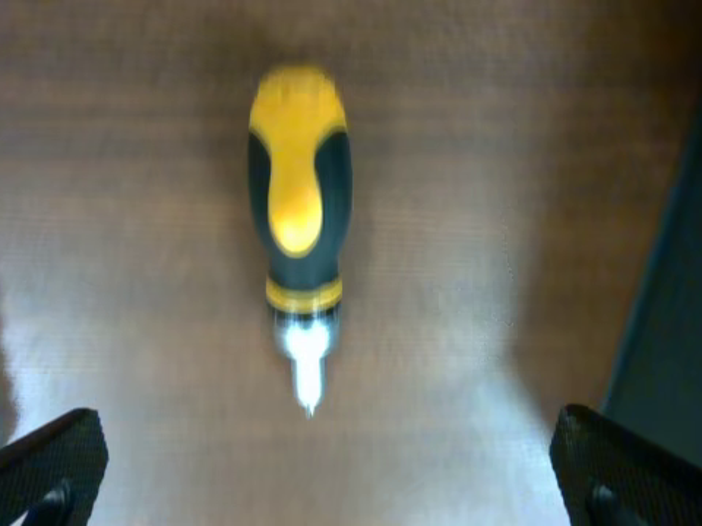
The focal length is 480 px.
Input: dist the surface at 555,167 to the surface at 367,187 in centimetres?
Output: The surface at 555,167 and the surface at 367,187 sit about 6.4 centimetres from each other.
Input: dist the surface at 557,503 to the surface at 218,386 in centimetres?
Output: The surface at 557,503 and the surface at 218,386 sit about 16.7 centimetres from each other.
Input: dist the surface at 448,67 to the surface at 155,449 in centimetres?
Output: The surface at 448,67 and the surface at 155,449 sit about 17.5 centimetres from each other.
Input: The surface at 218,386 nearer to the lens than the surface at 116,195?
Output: nope
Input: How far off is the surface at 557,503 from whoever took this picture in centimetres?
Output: In this image, the depth of the surface at 557,503 is roughly 22.3 centimetres.
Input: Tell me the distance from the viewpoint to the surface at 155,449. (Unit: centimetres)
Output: The image puts the surface at 155,449 at a depth of 18.4 centimetres.
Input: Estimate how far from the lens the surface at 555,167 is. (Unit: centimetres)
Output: The distance between the lens and the surface at 555,167 is 16.3 centimetres.
